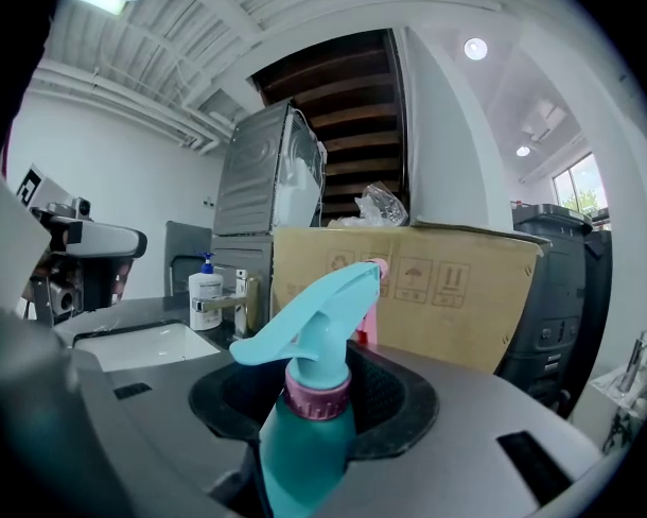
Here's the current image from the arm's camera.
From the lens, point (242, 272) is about 0.33 meters away.
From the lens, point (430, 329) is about 0.22 meters away.
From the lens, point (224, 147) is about 2.02 meters away.
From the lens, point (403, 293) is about 0.23 meters away.
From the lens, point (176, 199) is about 1.53 meters away.
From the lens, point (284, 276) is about 0.34 meters away.
